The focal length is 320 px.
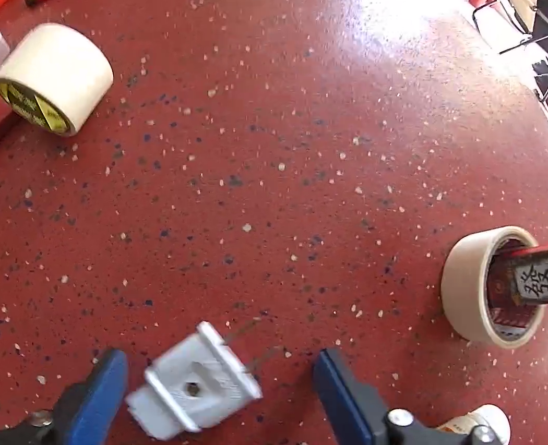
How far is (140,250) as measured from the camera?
0.386 ft

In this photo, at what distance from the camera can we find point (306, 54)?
0.516 feet

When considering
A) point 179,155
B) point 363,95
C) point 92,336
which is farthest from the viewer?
point 363,95

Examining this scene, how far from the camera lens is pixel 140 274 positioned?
115mm

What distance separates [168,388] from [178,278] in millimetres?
43

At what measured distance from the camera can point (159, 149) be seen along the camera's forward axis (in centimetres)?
13.0

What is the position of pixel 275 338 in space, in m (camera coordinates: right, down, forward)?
(0.001, 0.044, 0.118)

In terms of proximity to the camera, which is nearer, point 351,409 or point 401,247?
point 351,409

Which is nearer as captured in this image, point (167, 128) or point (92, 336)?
point (92, 336)

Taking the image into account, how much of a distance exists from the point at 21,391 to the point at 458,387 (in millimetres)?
208

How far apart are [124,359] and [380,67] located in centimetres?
19.4

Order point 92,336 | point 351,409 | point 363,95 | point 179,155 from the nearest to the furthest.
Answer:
point 351,409, point 92,336, point 179,155, point 363,95

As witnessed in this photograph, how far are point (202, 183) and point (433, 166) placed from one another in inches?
4.57

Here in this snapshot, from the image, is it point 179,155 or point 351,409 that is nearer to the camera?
point 351,409

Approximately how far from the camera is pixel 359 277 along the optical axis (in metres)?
0.130

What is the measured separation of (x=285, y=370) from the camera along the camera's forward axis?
11.5cm

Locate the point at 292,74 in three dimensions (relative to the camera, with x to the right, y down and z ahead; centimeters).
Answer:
(1.2, -7.6, 15.1)

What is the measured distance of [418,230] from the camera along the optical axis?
14.0 centimetres

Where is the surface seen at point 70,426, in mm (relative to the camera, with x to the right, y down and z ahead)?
(-49, 49, 55)

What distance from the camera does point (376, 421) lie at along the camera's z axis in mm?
70

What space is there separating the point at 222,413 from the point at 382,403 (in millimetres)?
51

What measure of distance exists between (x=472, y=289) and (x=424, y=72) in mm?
133

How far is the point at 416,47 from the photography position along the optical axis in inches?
7.01
